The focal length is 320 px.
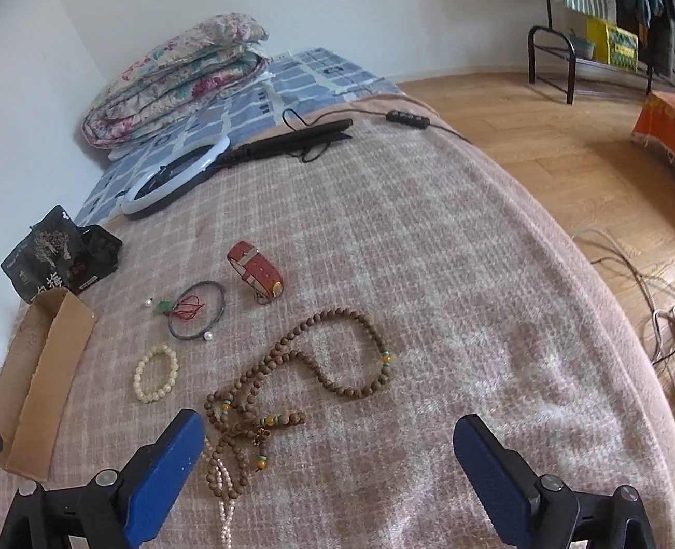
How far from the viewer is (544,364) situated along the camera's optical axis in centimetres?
18.7

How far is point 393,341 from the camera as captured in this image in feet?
0.755

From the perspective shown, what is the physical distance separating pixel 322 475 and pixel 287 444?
3.4 cm

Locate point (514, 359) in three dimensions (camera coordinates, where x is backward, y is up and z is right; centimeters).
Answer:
(-19.7, -5.6, 12.7)

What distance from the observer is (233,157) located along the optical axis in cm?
48.5

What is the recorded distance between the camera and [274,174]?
1.432 ft

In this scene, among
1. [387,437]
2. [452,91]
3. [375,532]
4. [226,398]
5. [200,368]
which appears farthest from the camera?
[452,91]

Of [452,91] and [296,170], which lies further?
[452,91]

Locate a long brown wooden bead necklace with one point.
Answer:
(324, 355)

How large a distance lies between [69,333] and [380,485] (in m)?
0.399

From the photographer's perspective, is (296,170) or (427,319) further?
(296,170)

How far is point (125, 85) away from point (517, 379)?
1283 millimetres

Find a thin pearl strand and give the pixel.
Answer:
(227,534)

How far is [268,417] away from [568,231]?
0.811 meters

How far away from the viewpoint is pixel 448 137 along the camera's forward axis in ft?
1.314

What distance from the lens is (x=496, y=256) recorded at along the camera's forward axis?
254mm

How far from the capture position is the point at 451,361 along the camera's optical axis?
0.684 feet

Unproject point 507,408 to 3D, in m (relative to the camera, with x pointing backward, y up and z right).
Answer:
(-0.176, -0.084, 0.114)

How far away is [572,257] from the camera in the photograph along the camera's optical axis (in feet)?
0.802
